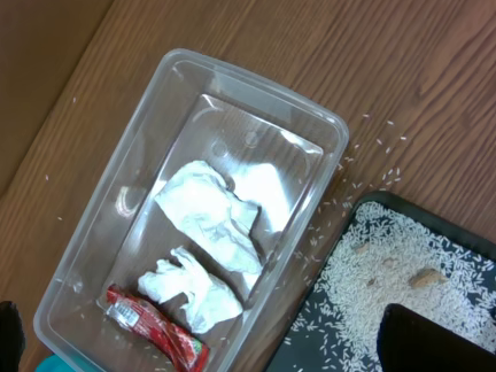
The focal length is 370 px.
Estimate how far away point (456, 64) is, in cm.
37.3
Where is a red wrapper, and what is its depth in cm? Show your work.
Position in the image: (131, 310)
Edges: (108, 288), (202, 370)
Span in pixels = √((202 - 108)² + (370 - 288)²) = 125 px
Physical span ≈ 13.9 cm
Distance = focal length · physical span / span in pixels = 370 · 13.9 / 125 = 41.1 cm
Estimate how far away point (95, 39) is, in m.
0.49
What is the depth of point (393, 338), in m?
0.09
